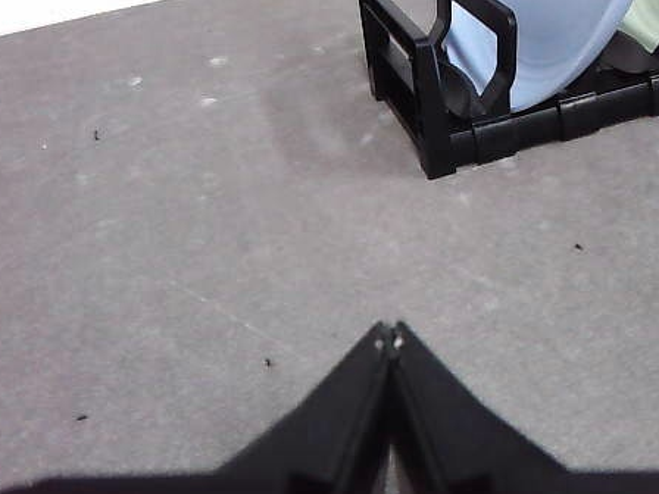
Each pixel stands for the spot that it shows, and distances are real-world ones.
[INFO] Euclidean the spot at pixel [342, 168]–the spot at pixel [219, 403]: 162 millimetres
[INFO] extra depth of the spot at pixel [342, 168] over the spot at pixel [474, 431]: 290 millimetres
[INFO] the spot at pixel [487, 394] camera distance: 242 millimetres
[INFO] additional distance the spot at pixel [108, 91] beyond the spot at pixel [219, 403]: 247 millimetres
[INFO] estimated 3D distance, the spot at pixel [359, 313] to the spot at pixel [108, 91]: 320 millimetres
